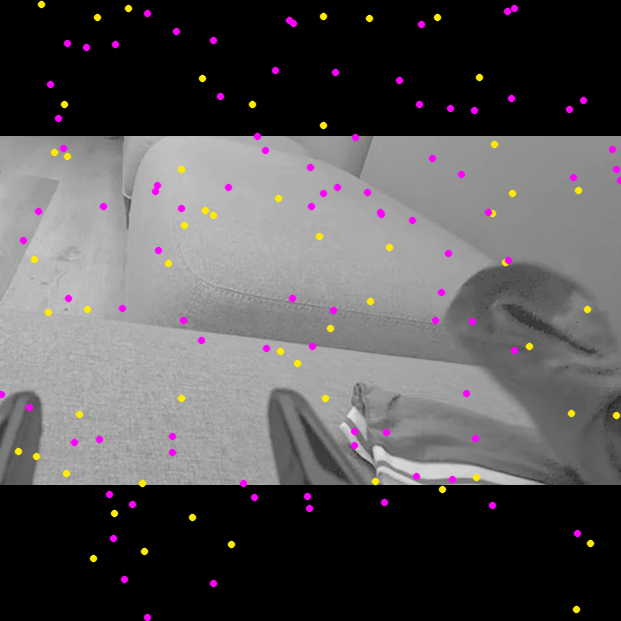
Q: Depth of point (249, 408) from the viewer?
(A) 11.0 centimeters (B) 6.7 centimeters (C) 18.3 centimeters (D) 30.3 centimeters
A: D
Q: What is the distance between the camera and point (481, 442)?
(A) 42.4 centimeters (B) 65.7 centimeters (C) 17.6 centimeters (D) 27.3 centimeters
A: D
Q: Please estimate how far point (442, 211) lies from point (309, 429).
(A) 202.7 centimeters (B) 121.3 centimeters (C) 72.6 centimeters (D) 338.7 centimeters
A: B
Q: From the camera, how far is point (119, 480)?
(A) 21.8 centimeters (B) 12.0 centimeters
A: A
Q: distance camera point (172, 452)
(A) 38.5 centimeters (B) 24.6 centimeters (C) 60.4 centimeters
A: B
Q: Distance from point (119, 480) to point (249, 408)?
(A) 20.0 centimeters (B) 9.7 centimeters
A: B
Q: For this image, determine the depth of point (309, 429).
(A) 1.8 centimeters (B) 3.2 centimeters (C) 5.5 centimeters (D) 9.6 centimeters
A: D
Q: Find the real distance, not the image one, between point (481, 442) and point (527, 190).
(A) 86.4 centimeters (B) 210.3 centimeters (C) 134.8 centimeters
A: A
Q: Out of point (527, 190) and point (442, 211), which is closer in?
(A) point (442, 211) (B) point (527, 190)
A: B
